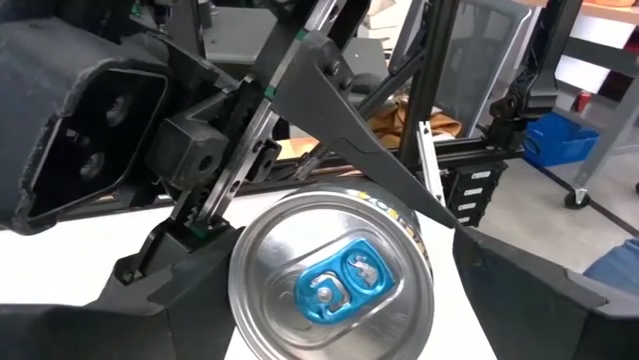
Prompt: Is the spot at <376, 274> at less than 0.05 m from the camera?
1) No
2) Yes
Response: 1) No

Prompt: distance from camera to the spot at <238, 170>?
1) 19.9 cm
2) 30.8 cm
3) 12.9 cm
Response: 3) 12.9 cm

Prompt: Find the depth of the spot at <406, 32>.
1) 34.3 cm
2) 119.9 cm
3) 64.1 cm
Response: 2) 119.9 cm

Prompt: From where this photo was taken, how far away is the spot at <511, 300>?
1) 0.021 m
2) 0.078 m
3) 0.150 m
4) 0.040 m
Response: 2) 0.078 m

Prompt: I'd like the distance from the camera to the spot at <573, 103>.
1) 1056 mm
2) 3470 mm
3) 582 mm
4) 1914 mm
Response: 4) 1914 mm

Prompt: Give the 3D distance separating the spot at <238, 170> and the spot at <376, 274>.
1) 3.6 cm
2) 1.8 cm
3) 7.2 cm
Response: 3) 7.2 cm

